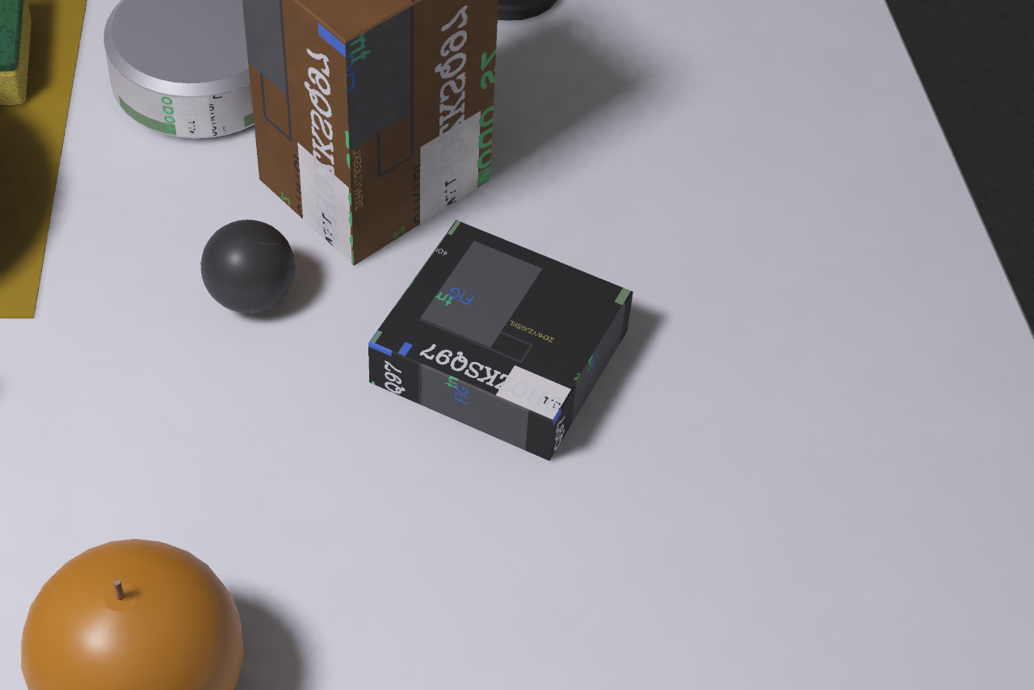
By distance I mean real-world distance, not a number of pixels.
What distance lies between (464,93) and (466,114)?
0.01 meters

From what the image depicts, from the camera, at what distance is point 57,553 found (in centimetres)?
70.0

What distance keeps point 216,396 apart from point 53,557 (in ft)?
0.32

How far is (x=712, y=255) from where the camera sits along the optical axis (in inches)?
31.90

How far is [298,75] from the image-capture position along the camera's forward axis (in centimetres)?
73.8

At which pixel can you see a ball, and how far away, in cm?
(247, 266), 74.8 cm

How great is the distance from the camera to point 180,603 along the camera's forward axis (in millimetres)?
613

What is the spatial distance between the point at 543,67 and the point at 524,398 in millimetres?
224

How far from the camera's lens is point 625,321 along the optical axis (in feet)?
2.52

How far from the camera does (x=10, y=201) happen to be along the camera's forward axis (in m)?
0.81

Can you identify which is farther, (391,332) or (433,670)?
(391,332)

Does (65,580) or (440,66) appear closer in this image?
(65,580)

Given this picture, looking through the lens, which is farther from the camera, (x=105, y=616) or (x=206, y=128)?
(x=206, y=128)

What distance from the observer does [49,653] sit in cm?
60.6

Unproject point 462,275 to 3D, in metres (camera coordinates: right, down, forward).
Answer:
(-0.023, -0.029, 0.759)

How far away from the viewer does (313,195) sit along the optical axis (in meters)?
0.79

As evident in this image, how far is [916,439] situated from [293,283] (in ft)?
0.90

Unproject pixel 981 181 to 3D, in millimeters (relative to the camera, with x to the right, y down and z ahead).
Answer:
(504, -178, 1961)
